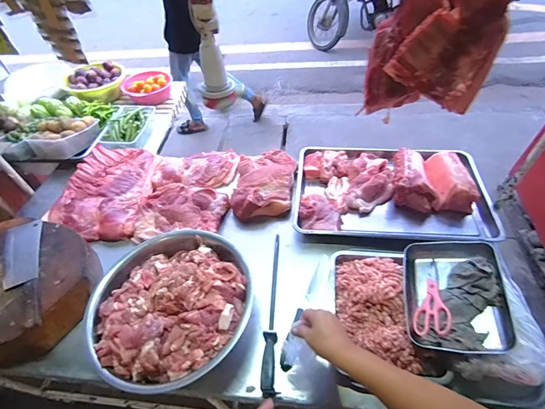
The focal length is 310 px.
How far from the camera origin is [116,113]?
4.442 ft

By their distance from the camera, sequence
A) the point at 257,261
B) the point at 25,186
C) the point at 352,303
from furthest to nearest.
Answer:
the point at 25,186 → the point at 257,261 → the point at 352,303

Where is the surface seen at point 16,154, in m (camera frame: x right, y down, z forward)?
(-0.934, -0.184, 1.163)

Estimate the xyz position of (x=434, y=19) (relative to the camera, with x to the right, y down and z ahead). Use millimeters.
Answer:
(259, -294, 487)

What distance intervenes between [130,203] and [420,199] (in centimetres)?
92.4

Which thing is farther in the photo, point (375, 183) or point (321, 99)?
point (321, 99)

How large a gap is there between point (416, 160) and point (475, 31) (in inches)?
21.25

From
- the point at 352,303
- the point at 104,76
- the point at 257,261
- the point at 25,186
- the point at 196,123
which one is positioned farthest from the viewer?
the point at 196,123

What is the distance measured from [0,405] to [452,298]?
65.25 inches

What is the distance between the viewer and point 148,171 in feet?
3.68

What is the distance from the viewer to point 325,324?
1.813ft

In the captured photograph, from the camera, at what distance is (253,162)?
3.575 feet

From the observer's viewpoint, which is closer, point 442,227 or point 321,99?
point 442,227

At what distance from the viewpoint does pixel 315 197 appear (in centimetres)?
100.7

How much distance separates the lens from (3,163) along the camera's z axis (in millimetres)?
1036

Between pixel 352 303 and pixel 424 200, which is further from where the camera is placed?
pixel 424 200

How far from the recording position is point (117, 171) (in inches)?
44.31

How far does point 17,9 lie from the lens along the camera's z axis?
2.287 ft

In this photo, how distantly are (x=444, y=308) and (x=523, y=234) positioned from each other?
1339mm

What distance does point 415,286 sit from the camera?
29.54 inches

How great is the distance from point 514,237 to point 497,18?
156.9 cm

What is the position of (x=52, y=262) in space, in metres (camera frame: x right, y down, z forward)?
(-0.579, 0.152, 0.835)

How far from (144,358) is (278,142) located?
2.16m
